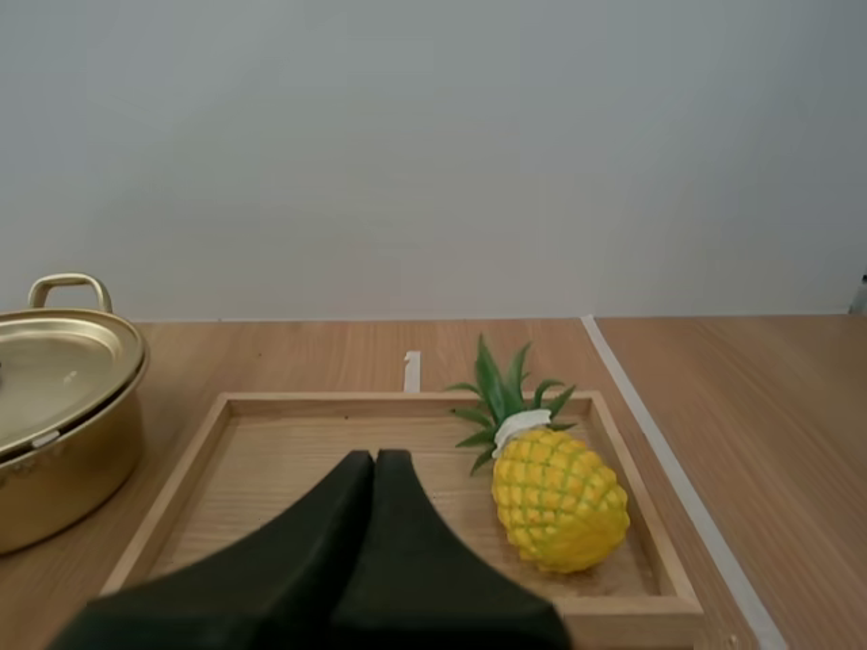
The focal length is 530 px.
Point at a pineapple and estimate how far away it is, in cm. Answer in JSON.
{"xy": [561, 501], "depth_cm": 23.0}
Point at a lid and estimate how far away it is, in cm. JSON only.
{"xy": [68, 359], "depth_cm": 31.0}
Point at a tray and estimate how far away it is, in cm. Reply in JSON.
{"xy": [263, 447], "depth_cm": 33.6}
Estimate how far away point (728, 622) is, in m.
0.242
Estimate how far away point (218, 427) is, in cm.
33.9
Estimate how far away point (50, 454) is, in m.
0.253
